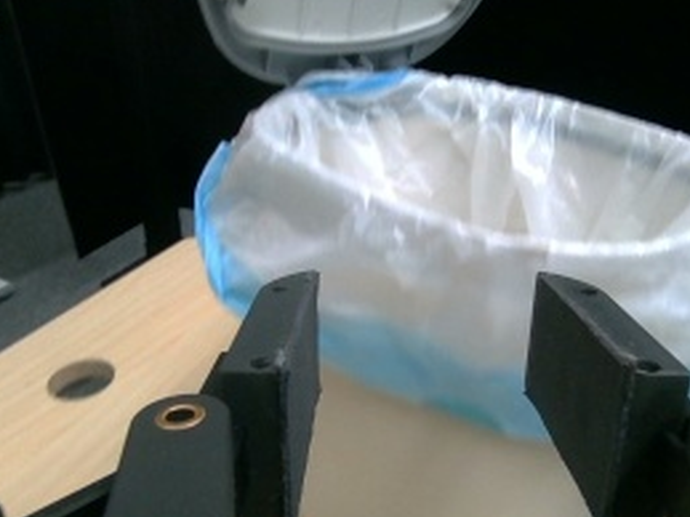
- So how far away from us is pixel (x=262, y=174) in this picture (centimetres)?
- 23.9 centimetres
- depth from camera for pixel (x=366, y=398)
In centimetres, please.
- 24.1 centimetres
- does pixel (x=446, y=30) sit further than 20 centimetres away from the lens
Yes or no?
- Yes
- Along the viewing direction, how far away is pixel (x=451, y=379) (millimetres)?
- 188 millimetres
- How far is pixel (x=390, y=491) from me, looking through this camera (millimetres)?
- 260 millimetres
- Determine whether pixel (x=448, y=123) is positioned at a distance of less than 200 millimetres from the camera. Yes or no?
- No
